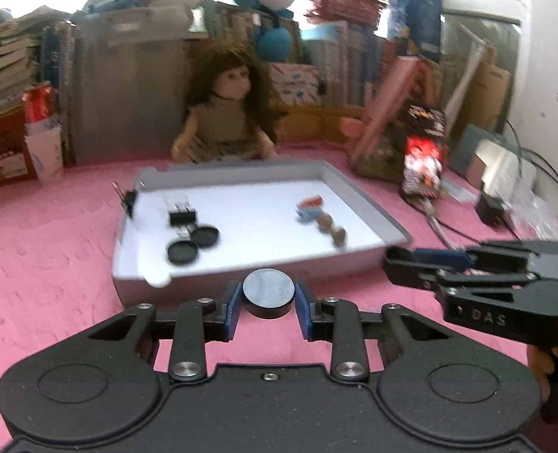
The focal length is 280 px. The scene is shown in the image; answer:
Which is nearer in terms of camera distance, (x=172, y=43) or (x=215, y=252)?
(x=215, y=252)

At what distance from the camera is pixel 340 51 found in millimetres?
565

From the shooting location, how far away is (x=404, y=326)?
80mm

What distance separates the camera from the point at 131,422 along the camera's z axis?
1.51 inches

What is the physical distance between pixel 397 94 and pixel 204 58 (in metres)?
0.343

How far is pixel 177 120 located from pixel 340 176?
33.3 cm

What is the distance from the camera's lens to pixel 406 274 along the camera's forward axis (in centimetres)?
18.7

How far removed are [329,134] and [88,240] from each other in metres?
0.563

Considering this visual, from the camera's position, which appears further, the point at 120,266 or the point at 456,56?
the point at 456,56

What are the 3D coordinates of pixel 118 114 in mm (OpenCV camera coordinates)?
(-312, -217, 447)

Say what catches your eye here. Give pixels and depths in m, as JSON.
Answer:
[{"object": "grey tray", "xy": [365, 205], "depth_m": 0.370}, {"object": "pink tablecloth", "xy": [46, 276], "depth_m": 0.213}, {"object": "black binder clip", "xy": [183, 218], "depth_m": 0.310}]

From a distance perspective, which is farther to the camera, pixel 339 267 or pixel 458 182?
pixel 458 182

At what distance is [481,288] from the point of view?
128mm

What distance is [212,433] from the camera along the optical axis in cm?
4.1

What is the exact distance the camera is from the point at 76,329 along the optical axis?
0.177 metres

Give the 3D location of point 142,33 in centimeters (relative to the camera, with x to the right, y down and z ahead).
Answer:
(-26.1, -37.2, 39.5)

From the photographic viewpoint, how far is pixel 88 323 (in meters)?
0.185

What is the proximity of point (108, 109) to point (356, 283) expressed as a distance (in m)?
0.524
